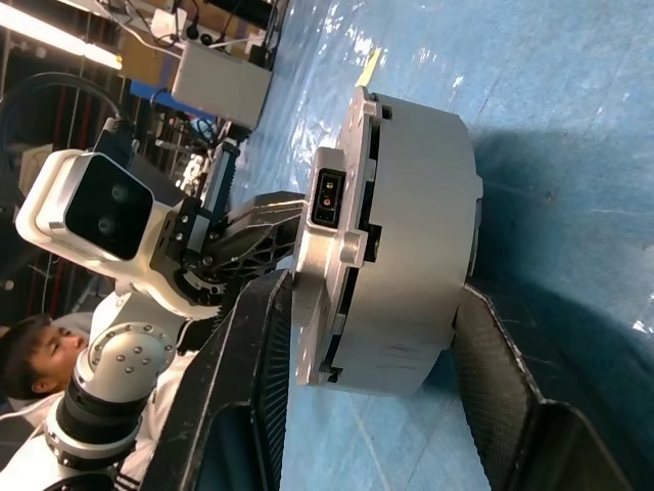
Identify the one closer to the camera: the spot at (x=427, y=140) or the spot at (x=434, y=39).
The spot at (x=427, y=140).
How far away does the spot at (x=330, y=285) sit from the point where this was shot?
Approximately 9.6 cm.
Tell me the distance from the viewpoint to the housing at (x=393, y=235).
Approximately 9.0 cm.
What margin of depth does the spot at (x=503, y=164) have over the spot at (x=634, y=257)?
Approximately 4.0 cm.
